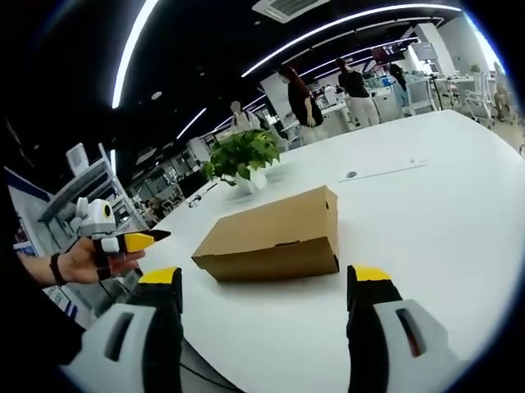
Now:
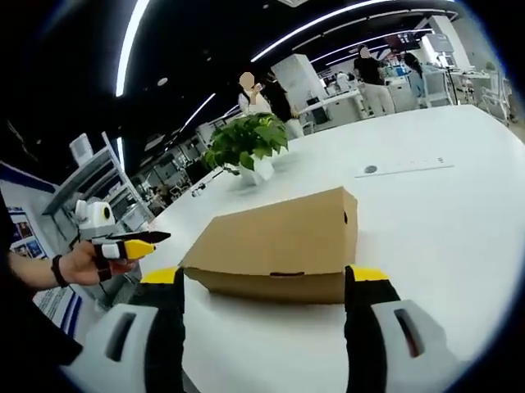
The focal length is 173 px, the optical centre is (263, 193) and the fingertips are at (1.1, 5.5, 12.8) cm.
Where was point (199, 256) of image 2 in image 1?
[212, 246]
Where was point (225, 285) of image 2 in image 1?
[235, 267]
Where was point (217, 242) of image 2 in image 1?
[227, 234]
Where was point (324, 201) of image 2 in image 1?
[311, 196]
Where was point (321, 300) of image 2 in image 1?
[315, 271]
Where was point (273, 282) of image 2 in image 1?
[275, 256]
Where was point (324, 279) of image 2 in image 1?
[315, 246]
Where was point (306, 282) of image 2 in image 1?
[302, 252]
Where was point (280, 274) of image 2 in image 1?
[283, 244]
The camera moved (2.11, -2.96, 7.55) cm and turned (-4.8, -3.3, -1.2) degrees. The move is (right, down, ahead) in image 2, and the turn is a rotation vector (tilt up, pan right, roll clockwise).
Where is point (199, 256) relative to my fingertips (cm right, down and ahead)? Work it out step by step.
In image 1: (212, 246)
Lens distortion: too large to triangulate
Estimated depth ~ 27.4 cm
Right of the camera ~ -11.1 cm
Down from the camera ~ 11.1 cm
Offset = (right, down, depth) - fingertips = (-11.1, 11.1, 27.4) - (1.1, 5.5, 12.8) = (-12.2, 5.6, 14.6) cm
Between the fingers? no
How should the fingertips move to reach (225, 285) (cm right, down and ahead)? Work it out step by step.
In image 1: (235, 267)
Lens distortion: too large to triangulate
Estimated depth ~ 24.5 cm
Right of the camera ~ -6.0 cm
Down from the camera ~ 14.8 cm
Offset = (right, down, depth) - fingertips = (-6.0, 14.8, 24.5) - (1.1, 5.5, 12.8) = (-7.1, 9.3, 11.7) cm
Between the fingers? no
